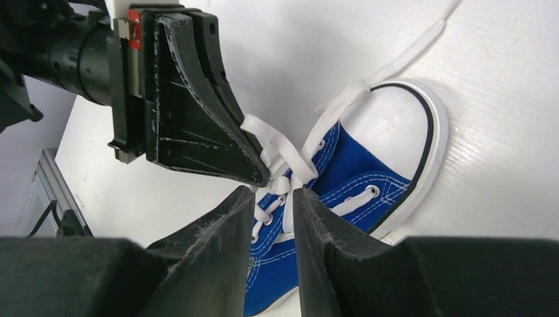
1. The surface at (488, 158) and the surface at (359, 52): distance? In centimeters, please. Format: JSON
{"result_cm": 12.8}
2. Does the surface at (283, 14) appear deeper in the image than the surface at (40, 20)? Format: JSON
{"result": true}
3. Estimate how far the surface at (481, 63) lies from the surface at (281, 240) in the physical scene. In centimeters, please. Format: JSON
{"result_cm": 18.8}
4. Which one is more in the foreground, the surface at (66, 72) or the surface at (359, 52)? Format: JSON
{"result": "surface at (66, 72)"}
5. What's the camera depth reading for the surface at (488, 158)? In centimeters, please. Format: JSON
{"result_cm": 18.9}
